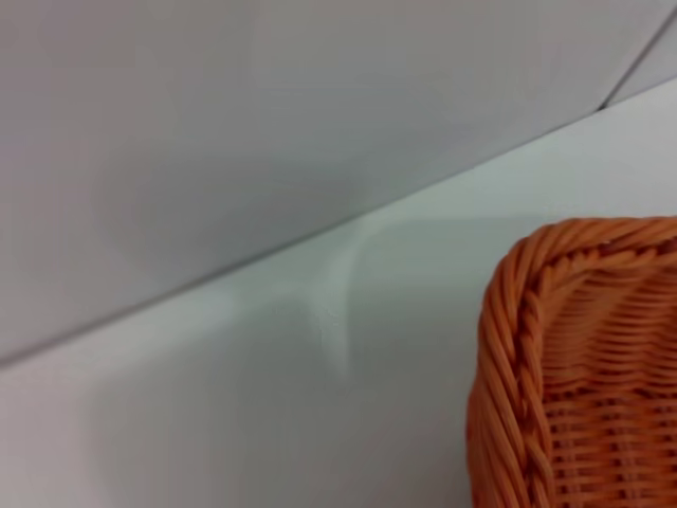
### Find the distance between pixel (222,259) and the camera.
A) 7.1 in
B) 11.9 in
B) 11.9 in

### Find the distance between pixel (413,249) and the camera.
A) 12.9 in
B) 21.2 in
C) 7.9 in
D) 34.9 in
A) 12.9 in

### Find the distance between pixel (650,197) and the camera.
A) 9.3 in
B) 13.6 in
B) 13.6 in

### Find the distance between pixel (442,300) and the camera.
A) 4.3 in
B) 6.1 in
C) 12.5 in
D) 8.8 in
C) 12.5 in

